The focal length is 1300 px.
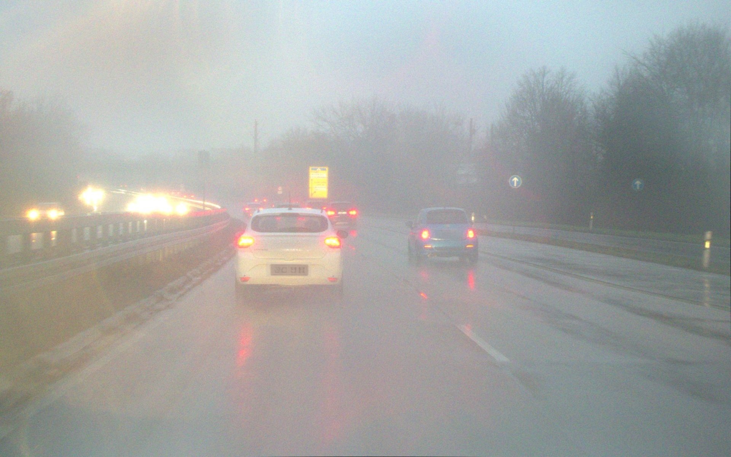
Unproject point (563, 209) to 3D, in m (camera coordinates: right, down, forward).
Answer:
(9.68, -0.68, 62.93)

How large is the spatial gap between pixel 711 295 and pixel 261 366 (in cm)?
1644

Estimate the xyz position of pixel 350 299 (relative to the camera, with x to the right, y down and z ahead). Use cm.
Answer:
(-20, 113, 1954)

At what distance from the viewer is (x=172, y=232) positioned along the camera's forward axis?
32579 mm

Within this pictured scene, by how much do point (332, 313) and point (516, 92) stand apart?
4477 cm

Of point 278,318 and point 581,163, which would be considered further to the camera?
point 581,163

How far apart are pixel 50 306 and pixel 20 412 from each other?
8.63 metres

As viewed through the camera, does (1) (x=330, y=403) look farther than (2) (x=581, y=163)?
No

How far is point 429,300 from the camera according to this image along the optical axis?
33.0 m

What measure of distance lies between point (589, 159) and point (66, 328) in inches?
1945

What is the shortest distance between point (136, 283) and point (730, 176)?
47801 millimetres

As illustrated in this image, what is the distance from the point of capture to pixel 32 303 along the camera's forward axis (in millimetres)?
18308

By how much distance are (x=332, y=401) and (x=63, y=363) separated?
304 inches

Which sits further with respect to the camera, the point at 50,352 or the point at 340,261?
the point at 340,261

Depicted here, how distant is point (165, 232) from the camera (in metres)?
30.6

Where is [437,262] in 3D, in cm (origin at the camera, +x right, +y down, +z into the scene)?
(187, 97, 3293)

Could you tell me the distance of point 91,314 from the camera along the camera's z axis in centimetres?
1725

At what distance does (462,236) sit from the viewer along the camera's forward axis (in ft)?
108

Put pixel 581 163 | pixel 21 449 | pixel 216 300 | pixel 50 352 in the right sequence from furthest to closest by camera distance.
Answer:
pixel 581 163 > pixel 216 300 > pixel 50 352 > pixel 21 449

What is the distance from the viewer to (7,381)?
11047mm

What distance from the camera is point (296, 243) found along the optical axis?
768 inches

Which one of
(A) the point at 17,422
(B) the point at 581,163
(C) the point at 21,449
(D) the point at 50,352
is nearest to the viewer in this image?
(C) the point at 21,449

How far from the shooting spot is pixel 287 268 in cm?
1945
